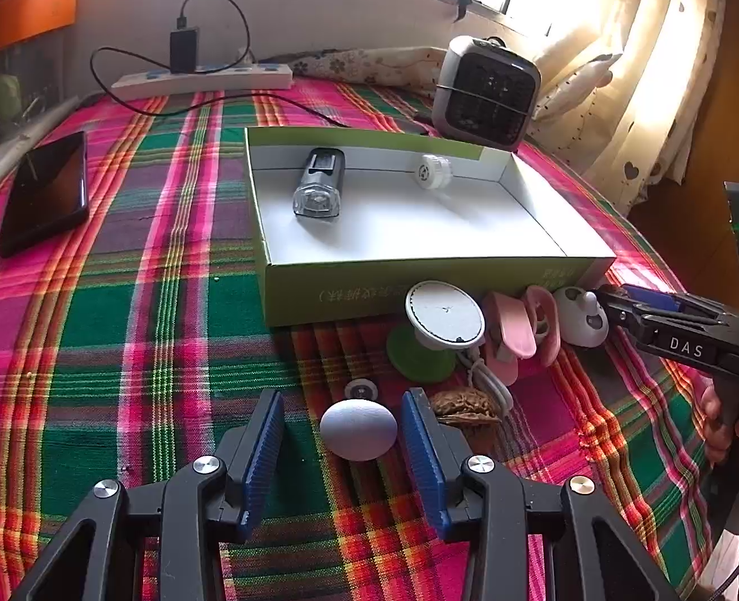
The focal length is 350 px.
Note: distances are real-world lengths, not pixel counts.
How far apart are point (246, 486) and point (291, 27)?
24.25 inches

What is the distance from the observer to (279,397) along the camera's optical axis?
0.364 ft

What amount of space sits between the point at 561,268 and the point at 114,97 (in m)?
0.527

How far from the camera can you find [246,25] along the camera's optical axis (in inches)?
15.89

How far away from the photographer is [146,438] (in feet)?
0.330

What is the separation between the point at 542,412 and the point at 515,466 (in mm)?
35

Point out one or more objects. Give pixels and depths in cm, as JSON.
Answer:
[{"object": "pale egg", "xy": [358, 428], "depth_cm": 10.4}, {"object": "open box", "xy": [286, 295], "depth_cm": 13.2}]

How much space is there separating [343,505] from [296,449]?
0.026 metres

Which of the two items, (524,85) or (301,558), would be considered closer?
(301,558)

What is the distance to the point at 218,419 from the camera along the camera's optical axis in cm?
11.4

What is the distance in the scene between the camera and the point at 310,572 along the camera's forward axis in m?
0.086

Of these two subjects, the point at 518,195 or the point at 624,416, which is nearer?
the point at 624,416

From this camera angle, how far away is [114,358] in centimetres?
11.6

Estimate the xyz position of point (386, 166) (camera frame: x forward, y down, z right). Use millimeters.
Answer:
(265, -106, 15)

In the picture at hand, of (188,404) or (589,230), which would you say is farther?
(589,230)

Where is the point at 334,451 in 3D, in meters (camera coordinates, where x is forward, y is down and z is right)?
(0.107, 0.050, -0.011)

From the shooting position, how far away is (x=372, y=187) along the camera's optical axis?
243 millimetres

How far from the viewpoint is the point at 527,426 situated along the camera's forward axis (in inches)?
5.57
